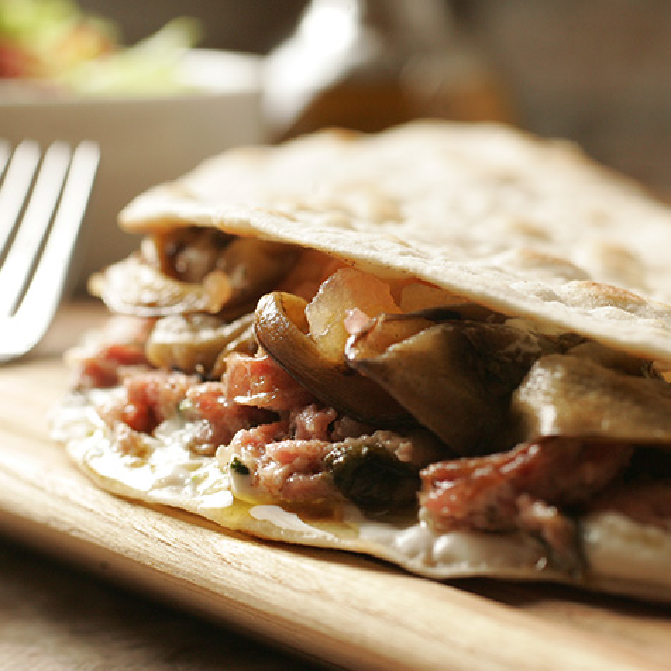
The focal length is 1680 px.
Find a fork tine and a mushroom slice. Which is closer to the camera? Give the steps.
Fork tine: pixel (61, 238), depth ~ 36.3 cm
Mushroom slice: pixel (613, 406), depth ~ 24.7 cm
Comparison: 24.7 < 36.3
Answer: mushroom slice
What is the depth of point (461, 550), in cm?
24.8
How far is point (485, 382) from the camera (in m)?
0.263
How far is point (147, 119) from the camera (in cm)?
43.2
